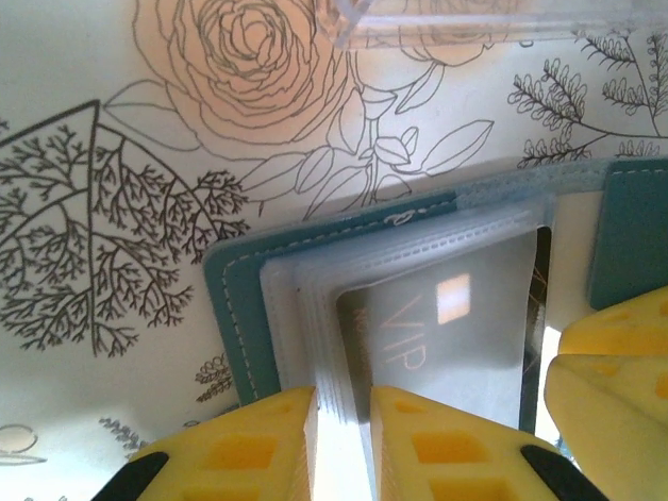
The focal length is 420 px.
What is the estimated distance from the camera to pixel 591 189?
107 mm

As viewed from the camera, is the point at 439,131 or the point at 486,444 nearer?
the point at 486,444

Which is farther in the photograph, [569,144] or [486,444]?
[569,144]

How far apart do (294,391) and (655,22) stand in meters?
0.124

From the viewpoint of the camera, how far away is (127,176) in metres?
0.072

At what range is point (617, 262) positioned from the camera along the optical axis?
0.114 m

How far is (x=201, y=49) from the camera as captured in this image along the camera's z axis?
6.9cm

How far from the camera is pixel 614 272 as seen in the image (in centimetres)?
11.5

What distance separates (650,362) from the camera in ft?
0.277

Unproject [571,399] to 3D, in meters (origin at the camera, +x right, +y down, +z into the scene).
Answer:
(0.053, 0.033, 0.091)

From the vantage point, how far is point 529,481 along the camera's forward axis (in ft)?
0.183

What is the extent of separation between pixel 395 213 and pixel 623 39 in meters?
0.073

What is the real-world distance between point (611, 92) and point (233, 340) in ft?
0.367

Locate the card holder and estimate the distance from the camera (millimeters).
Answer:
(244, 305), 86 millimeters

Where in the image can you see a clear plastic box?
[471, 19]

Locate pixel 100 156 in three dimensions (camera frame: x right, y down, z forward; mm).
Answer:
(-39, -16, 70)

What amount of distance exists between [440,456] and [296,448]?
26 millimetres

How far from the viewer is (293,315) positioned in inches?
3.34
